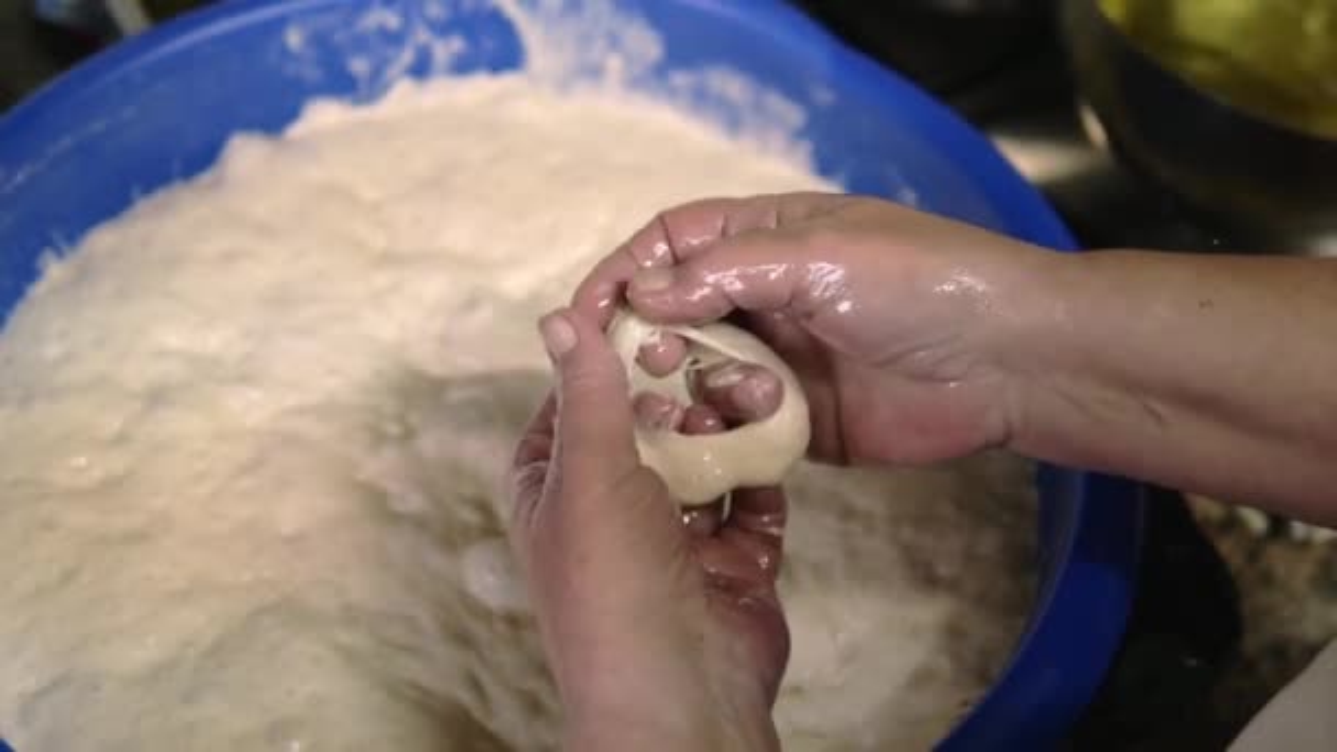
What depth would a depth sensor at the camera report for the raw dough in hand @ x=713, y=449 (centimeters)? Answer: Its depth is about 61.3 centimetres.
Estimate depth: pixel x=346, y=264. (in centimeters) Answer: I'd estimate 78.8 centimetres.
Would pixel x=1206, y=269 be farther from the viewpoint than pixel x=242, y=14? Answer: No
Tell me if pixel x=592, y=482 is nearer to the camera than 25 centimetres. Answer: No
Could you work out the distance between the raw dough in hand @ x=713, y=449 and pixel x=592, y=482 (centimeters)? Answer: Looks like 7.0 centimetres.
